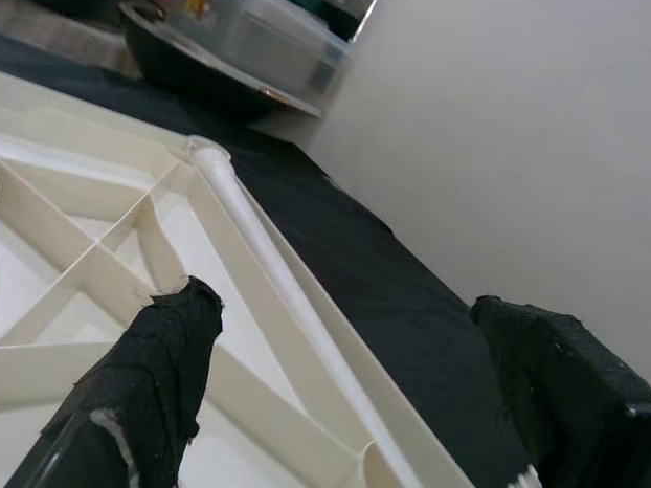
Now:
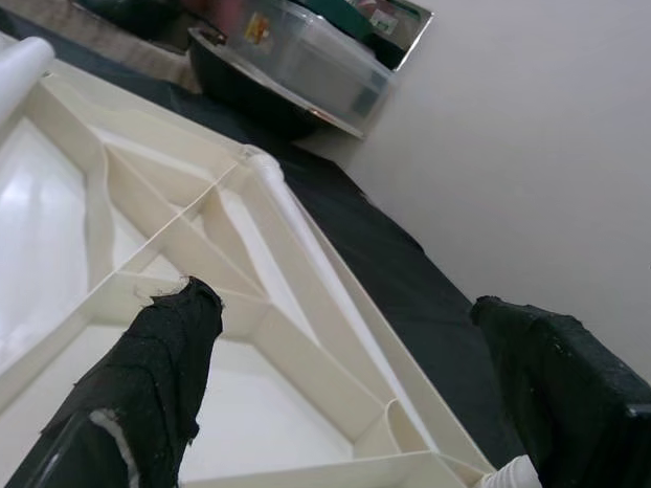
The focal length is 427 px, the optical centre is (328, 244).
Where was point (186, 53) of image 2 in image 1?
[122, 33]
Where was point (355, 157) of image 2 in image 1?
[315, 137]
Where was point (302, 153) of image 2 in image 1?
[259, 136]
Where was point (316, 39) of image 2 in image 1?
[263, 11]
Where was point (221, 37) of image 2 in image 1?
[160, 12]
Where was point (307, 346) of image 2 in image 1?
[263, 387]
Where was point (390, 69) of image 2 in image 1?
[346, 40]
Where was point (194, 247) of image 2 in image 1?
[118, 279]
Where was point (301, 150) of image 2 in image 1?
[258, 133]
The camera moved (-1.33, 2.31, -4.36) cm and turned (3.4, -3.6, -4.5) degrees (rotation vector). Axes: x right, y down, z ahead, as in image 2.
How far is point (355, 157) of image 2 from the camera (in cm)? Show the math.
In image 1: (315, 137)
Lens distortion: small
With the camera's turn undone = (315, 137) rotated by (-3.4, 3.6, 4.5) degrees = (349, 164)
Parallax in y = 164 - 157 = 7 px, too small to triangulate
Estimated depth ~ 92.7 cm
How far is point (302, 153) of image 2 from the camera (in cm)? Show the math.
In image 1: (259, 136)
Lens distortion: small
With the camera's turn undone = (259, 136) rotated by (-3.4, 3.6, 4.5) degrees = (294, 159)
Parallax in x = 294 - 302 = -8 px, too small to triangulate
Estimated depth ~ 86.0 cm
